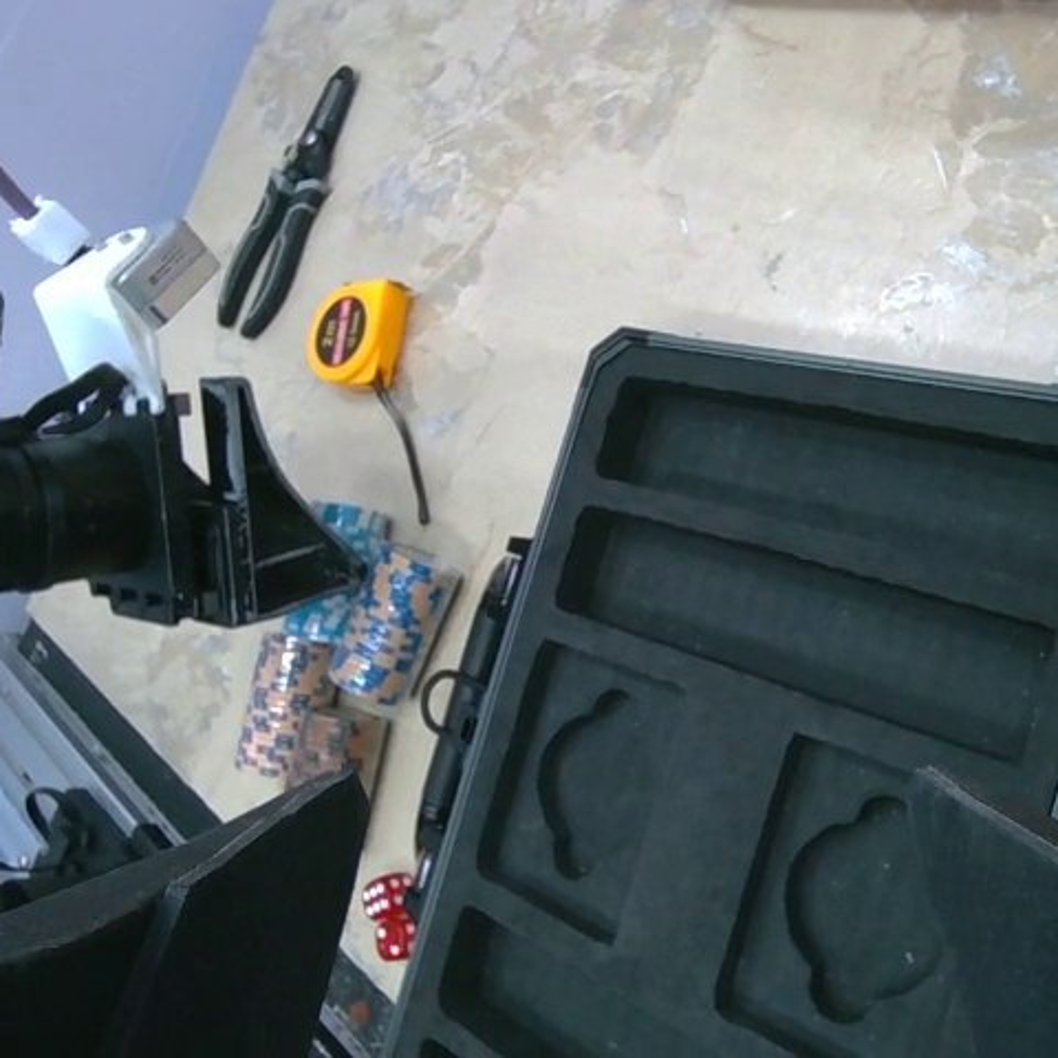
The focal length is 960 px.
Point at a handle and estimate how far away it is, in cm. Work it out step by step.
Position in the image: (307, 197)
Edge pixels: (255, 335), (313, 178)
Size in pixels = √((313 - 255)² + (335 - 178)²) = 167 px
Physical size ≈ 10.1 cm
Depth = focal length × physical size / size in pixels = 960 × 10.1 / 167 = 58.1 cm
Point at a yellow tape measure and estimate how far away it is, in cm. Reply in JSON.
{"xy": [358, 329], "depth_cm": 50.7}
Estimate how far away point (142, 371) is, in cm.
37.0
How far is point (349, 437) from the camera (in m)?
0.527
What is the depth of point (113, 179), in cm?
64.8
